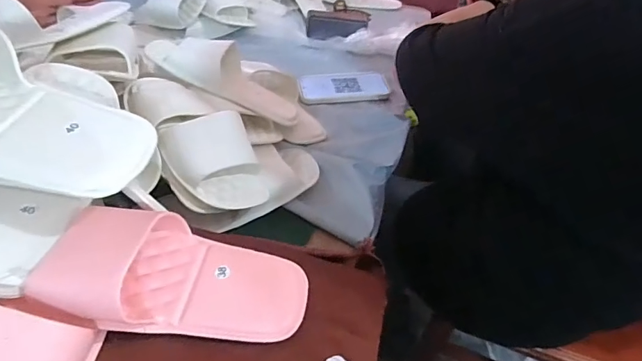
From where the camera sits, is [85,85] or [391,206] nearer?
[85,85]

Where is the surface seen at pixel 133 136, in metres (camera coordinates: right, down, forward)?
(-0.146, -0.034, 0.344)

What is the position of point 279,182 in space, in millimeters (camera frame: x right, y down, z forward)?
(-53, 3, 564)

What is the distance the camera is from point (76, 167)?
320 mm

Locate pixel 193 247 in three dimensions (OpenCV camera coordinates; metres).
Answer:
(-0.110, 0.058, 0.381)

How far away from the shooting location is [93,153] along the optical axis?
330 mm

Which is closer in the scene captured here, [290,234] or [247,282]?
[247,282]

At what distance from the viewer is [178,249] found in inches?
14.84

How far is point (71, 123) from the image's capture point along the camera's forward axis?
0.345 meters

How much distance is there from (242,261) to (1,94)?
0.790ft

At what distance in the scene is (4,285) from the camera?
31.4 centimetres

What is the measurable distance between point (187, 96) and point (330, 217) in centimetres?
25.3

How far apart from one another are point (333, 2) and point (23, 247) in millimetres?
971

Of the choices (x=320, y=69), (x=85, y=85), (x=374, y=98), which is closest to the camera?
(x=85, y=85)

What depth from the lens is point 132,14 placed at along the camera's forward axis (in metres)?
1.023

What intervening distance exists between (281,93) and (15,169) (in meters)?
0.511

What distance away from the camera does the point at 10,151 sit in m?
0.323

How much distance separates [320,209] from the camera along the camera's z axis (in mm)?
587

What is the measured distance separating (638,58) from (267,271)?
0.415 m

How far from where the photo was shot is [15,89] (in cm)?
36.5

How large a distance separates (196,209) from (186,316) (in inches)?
6.87

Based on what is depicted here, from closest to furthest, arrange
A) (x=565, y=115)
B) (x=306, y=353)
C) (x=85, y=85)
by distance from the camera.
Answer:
1. (x=306, y=353)
2. (x=85, y=85)
3. (x=565, y=115)

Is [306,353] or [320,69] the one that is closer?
[306,353]
